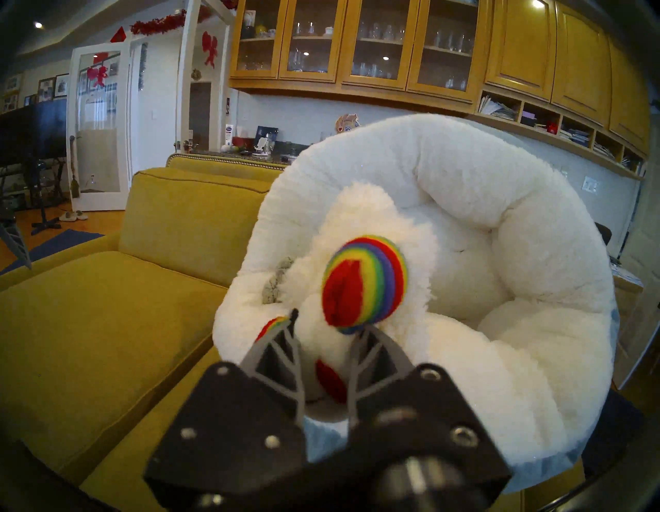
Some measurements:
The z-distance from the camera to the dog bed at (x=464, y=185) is 28.3cm.
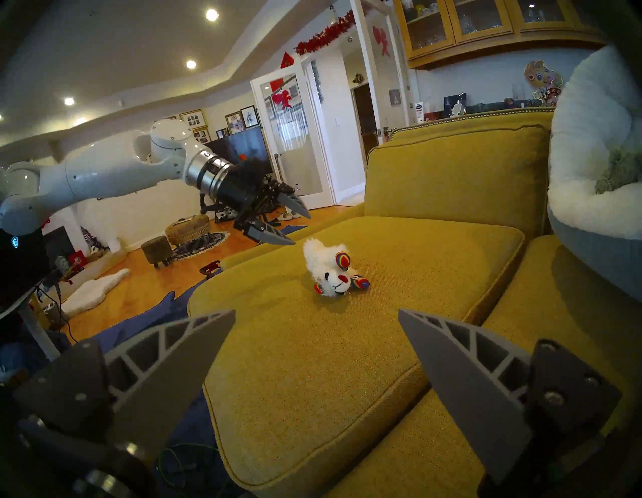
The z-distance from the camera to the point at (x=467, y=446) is 18.1cm.
